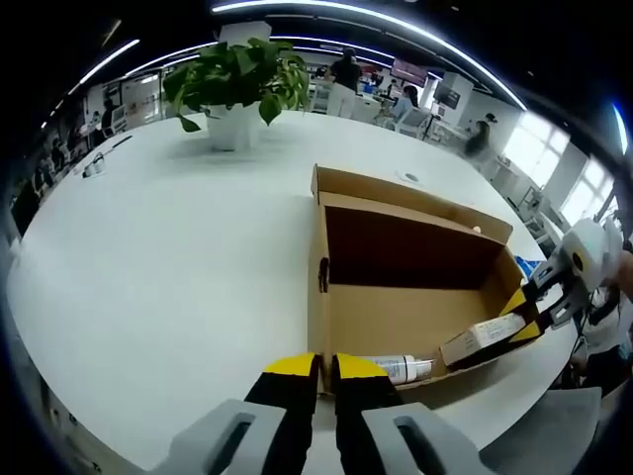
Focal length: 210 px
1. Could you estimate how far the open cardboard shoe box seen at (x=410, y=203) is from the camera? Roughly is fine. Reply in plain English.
The open cardboard shoe box seen at (x=410, y=203) sits 34 centimeters from the camera.
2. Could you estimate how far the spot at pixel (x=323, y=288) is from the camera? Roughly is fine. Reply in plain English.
The spot at pixel (x=323, y=288) sits 13 centimeters from the camera.
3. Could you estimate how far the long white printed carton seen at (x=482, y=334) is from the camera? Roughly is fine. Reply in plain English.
The long white printed carton seen at (x=482, y=334) sits 15 centimeters from the camera.
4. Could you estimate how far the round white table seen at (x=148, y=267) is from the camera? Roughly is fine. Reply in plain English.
The round white table seen at (x=148, y=267) sits 20 centimeters from the camera.
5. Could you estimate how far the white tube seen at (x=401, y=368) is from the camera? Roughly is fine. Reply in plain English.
The white tube seen at (x=401, y=368) sits 16 centimeters from the camera.
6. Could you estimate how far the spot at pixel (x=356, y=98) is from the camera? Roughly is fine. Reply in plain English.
The spot at pixel (x=356, y=98) sits 219 centimeters from the camera.
